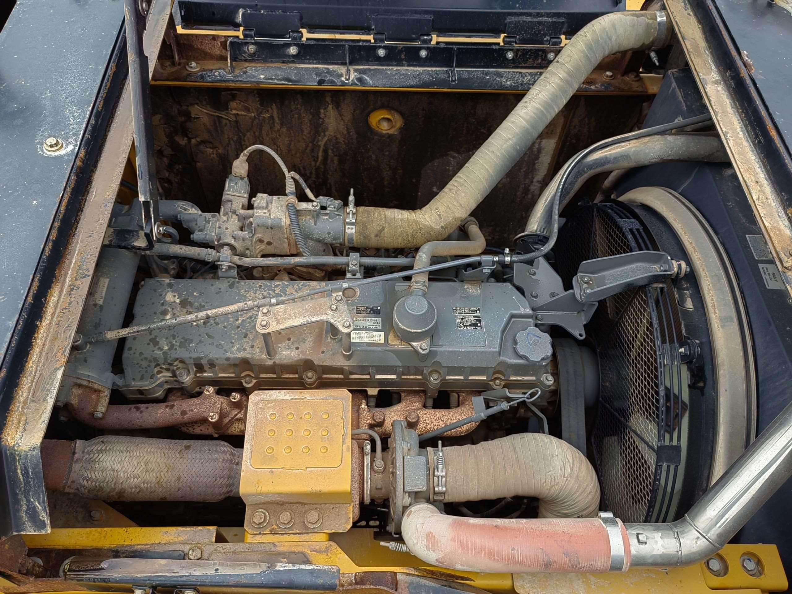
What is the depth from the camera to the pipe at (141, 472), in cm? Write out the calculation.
Opposite edges: (43, 467), (241, 470)
Physical span parallel to the image plane ≈ 37.7 cm
Span in the image = sqrt((241 - 43)^2 + (470 - 467)^2) = 198 px
Focal length ≈ 620 px
Distance = focal length * physical span / span in the image = 620 * 37.7 / 198 = 118.1 cm
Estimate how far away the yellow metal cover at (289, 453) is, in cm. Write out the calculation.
Opposite edges: (297, 389), (297, 533)
Physical span parallel to the image plane ≈ 28.3 cm
Span in the image = 533 - 389 = 144 px
Distance = focal length * physical span / span in the image = 620 * 28.3 / 144 = 121.8 cm
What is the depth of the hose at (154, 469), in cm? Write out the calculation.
Opposite edges: (42, 465), (241, 467)
Physical span parallel to the image plane ≈ 38.1 cm
Span in the image = sqrt((241 - 42)^2 + (467 - 465)^2) = 199 px
Distance = focal length * physical span / span in the image = 620 * 38.1 / 199 = 118.7 cm
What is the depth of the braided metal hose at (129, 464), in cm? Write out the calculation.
Opposite edges: (43, 467), (240, 469)
Physical span parallel to the image plane ≈ 37.7 cm
Span in the image = sqrt((240 - 43)^2 + (469 - 467)^2) = 197 px
Distance = focal length * physical span / span in the image = 620 * 37.7 / 197 = 118.6 cm
